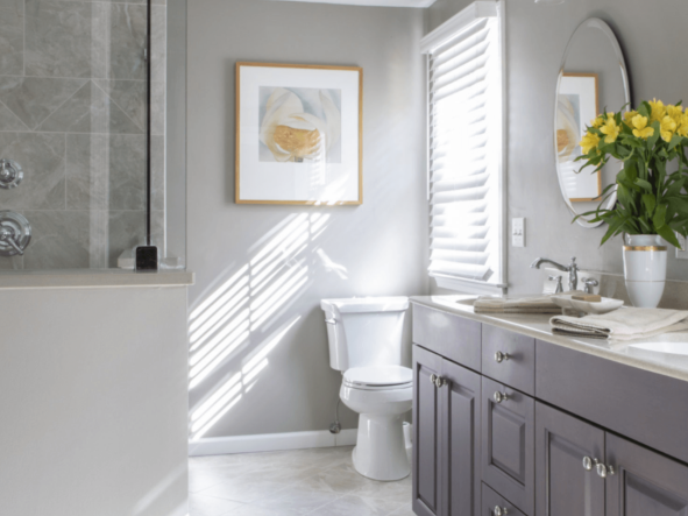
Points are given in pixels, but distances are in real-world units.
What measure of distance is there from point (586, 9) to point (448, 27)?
1079mm

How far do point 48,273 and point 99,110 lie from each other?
1.39ft

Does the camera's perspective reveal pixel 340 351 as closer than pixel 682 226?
No

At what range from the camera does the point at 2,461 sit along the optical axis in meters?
1.73

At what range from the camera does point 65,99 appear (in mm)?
1885

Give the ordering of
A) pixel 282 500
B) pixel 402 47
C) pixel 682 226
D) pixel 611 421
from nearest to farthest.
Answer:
pixel 611 421, pixel 682 226, pixel 282 500, pixel 402 47

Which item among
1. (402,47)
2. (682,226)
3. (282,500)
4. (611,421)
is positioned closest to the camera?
(611,421)

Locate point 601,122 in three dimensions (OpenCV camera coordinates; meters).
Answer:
(0.73, -0.38, 2.16)

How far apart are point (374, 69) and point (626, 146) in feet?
7.60

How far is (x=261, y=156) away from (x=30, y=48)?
2.24 meters

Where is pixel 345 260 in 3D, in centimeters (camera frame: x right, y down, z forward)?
(1, 1, 423)

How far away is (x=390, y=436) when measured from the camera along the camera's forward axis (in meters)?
3.67

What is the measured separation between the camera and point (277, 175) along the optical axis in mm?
4091

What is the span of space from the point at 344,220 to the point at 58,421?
261 cm

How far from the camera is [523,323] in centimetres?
217

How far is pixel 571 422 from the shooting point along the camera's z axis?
181 cm

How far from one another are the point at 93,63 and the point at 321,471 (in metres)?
2.48

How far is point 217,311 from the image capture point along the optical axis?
4090 mm

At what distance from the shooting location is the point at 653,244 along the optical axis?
208 cm

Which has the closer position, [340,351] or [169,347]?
[169,347]

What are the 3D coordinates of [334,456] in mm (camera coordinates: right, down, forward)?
(-47, 1030, 4080)

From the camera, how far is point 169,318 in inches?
71.3

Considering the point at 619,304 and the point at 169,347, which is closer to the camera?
the point at 169,347
